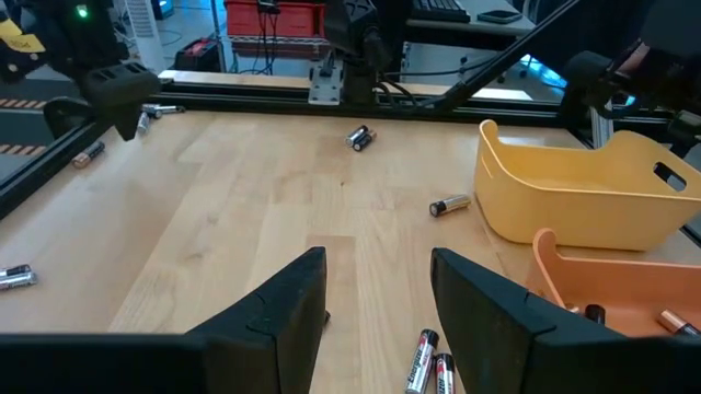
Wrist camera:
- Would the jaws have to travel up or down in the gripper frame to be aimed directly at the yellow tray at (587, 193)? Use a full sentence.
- In the gripper's own frame, pointing straight at the yellow tray at (587, 193) requires the gripper to move down.
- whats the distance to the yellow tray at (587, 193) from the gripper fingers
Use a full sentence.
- Distance from the claw tips to the yellow tray at (587, 193) is estimated at 28.0 centimetres.
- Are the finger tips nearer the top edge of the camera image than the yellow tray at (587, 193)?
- No.
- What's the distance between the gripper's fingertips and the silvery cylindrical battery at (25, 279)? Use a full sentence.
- The straight-line distance between the gripper tips and the silvery cylindrical battery at (25, 279) is 33.1 centimetres.
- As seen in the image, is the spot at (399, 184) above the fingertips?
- Yes.
